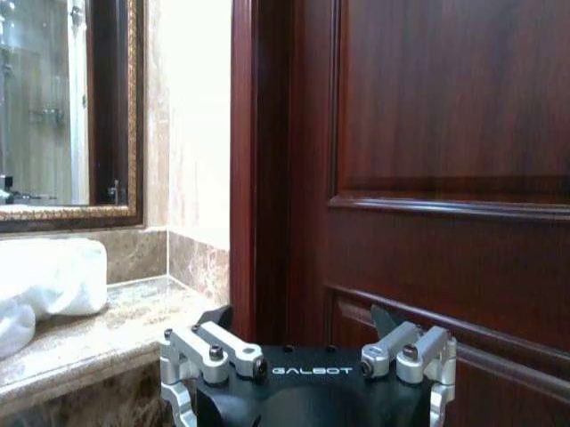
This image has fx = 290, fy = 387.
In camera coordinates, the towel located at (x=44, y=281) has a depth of 55.5 cm.
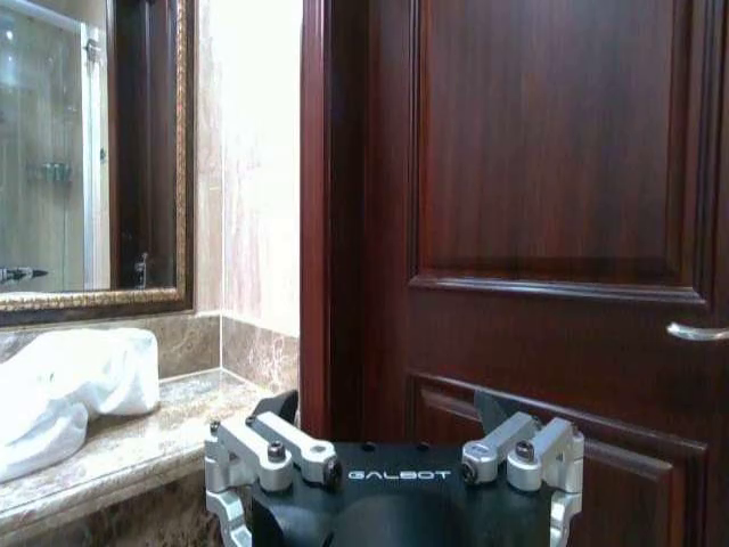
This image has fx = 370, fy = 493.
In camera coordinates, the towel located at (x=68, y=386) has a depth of 58.7 cm.
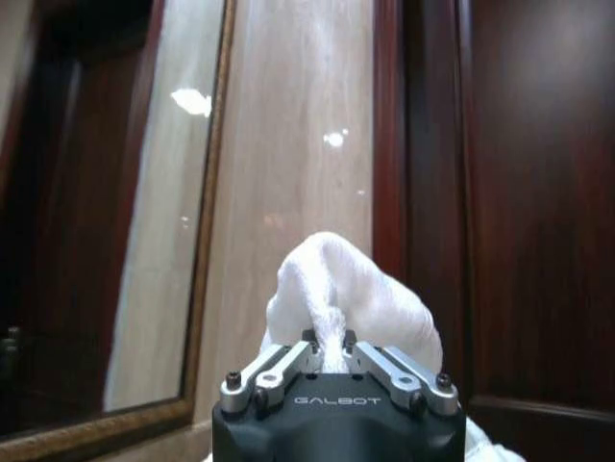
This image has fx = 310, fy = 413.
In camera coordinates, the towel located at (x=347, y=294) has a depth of 22.9 cm.
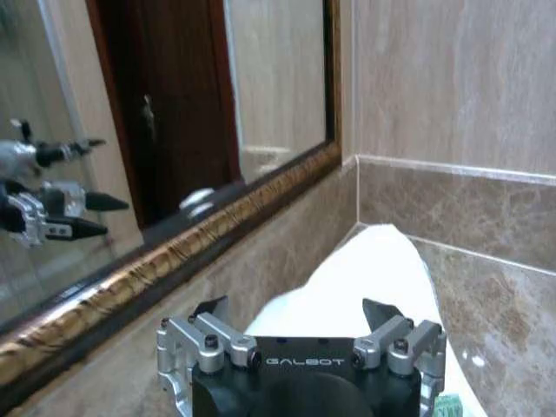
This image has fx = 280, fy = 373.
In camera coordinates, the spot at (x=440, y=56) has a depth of 49.8 cm.
